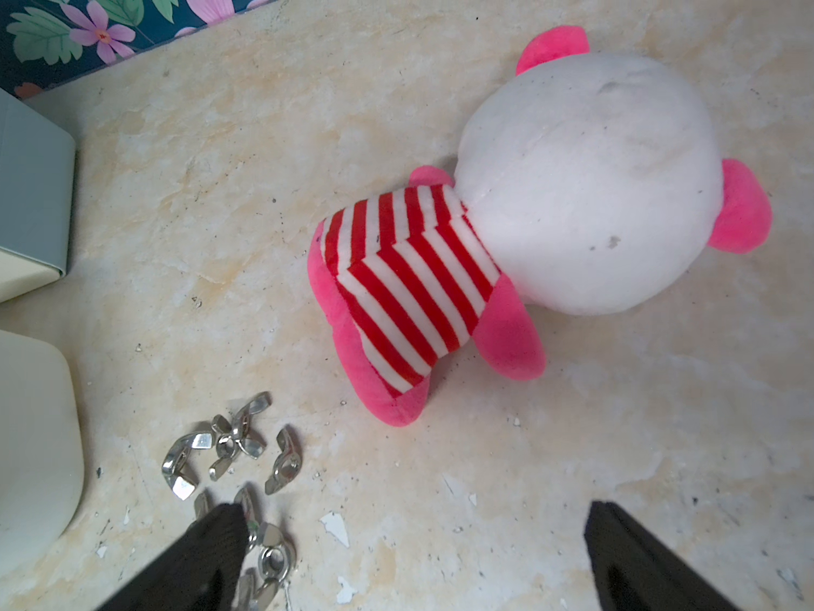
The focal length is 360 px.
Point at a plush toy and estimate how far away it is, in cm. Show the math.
Pixel: (596, 192)
Endpoints: (332, 328), (704, 107)
Apparent size = sqrt((704 - 332)^2 + (328 - 107)^2) = 433 px
Real size: about 16.6 cm
Distance from the camera = focal length * real size / apparent size = 360 * 16.6 / 433 = 13.8 cm
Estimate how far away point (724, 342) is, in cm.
17.9
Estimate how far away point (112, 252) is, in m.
0.297
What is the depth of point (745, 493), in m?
0.162
